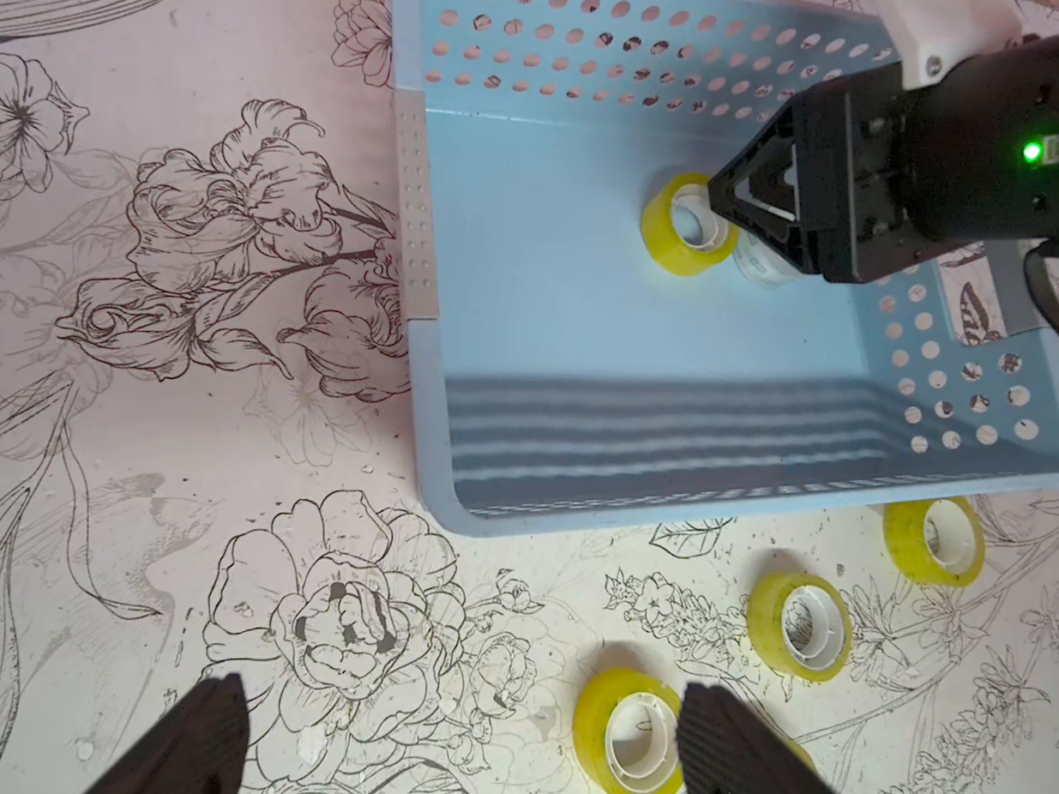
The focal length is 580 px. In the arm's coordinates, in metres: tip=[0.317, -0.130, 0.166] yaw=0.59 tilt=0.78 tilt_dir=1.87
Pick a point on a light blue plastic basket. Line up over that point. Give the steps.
Light blue plastic basket: at (561, 328)
Spot straight below the gripper: (365, 619)
Offset right in the picture: about 0.090 m
Offset up in the picture: about 0.126 m
Picture right, in the arm's axes = (cos(yaw), sin(yaw)) = (cos(0.59), sin(0.59)) = (0.831, 0.556)
Picture up, in the arm's axes = (-sin(yaw), cos(yaw)) = (-0.556, 0.831)
Move = offset right * picture right + offset up * picture up = 0.090 * (0.831, 0.556) + 0.126 * (-0.556, 0.831) = (0.005, 0.155) m
Goal = tip + move = (0.317, -0.130) + (0.005, 0.155) = (0.322, 0.025) m
Distance to move = sqrt(0.005^2 + 0.155^2) = 0.155 m
Lined up before the move (within 0.02 m)? 0.155 >= 0.02, so no
